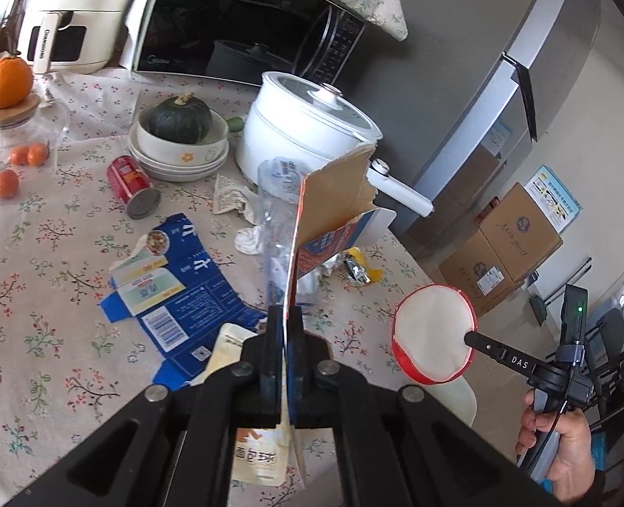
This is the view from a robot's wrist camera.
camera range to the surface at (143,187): 282 mm
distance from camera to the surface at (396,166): 687 mm
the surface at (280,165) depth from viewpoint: 351 mm
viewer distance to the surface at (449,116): 545 mm
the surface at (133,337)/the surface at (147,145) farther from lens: the surface at (147,145)
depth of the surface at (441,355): 281 mm
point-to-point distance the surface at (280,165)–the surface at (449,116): 477 mm
